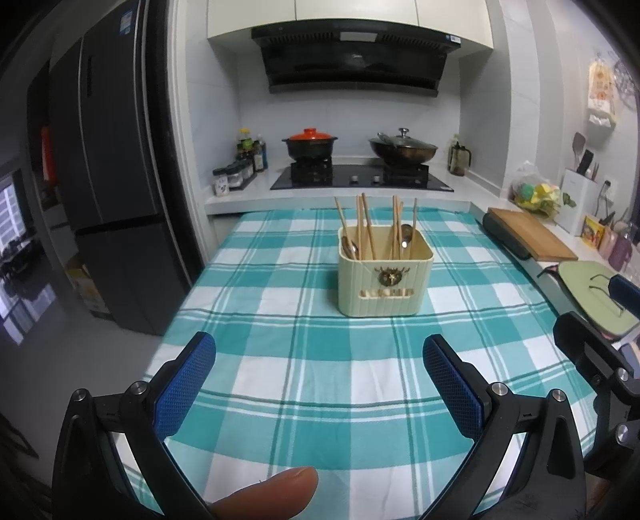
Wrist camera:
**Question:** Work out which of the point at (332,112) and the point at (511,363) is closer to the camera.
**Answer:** the point at (511,363)

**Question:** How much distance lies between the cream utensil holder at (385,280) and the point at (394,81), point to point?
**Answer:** 44.3 inches

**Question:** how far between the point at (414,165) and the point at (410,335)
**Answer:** 33.2 inches

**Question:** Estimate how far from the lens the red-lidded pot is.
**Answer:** 37.1 inches

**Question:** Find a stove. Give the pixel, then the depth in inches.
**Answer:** (360,178), 39.5 inches

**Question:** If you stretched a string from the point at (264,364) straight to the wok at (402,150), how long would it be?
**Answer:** 35.9 inches

